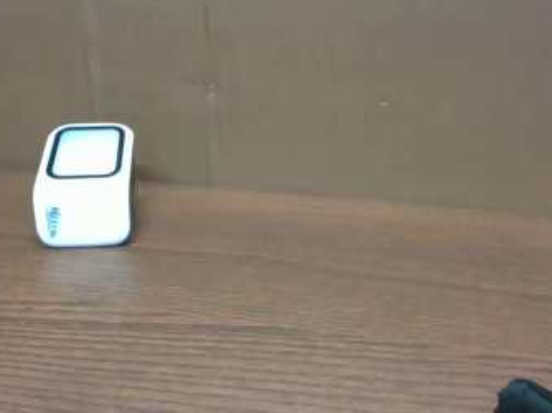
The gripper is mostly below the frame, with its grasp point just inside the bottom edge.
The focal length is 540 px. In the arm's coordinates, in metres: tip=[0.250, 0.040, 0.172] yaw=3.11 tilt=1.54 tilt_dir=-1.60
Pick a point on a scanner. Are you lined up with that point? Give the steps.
Scanner: pixel (84, 186)
Going straight down, the gripper lands: below the picture
Error right in the picture ~ -0.149 m
Error up in the picture ~ 0.387 m
Picture right, in the arm's axes = (cos(yaw), sin(yaw)) = (cos(3.11), sin(3.11)) = (-1.000, 0.032)
Picture up, in the arm's axes = (-sin(yaw), cos(yaw)) = (-0.032, -1.000)
Move = error right * picture right + error up * picture up = -0.149 * (-1.000, 0.032) + 0.387 * (-0.032, -1.000) = (0.137, -0.392) m
New position = tip + move = (0.250, 0.040) + (0.137, -0.392) = (0.387, -0.352) m
Length of the move = sqrt(0.137**2 + (-0.392)**2) = 0.415 m
Lined up (within 0.02 m)? 0.415 >= 0.02, so no
